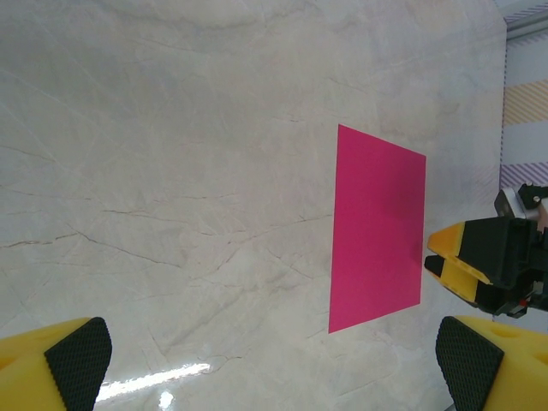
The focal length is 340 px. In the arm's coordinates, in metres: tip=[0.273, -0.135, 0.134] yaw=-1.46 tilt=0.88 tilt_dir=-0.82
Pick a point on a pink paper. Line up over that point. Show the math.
Pink paper: pixel (379, 181)
Spot straight below the gripper: (117, 277)
Offset right in the picture ≈ 0.266 m
Offset up in the picture ≈ 0.068 m
Picture right, in the arm's axes = (cos(yaw), sin(yaw)) = (cos(-1.46), sin(-1.46)) = (0.111, -0.994)
Picture up, in the arm's axes = (-sin(yaw), cos(yaw)) = (0.994, 0.111)
Move = offset right × picture right + offset up × picture up = 0.266 × (0.111, -0.994) + 0.068 × (0.994, 0.111) = (0.097, -0.257) m
Target = tip + move = (0.273, -0.135) + (0.097, -0.257) = (0.370, -0.392) m
Length of the move = √(0.097² + (-0.257)²) = 0.275 m
Already lined up (within 0.02 m)? 0.275 ≥ 0.02, so no
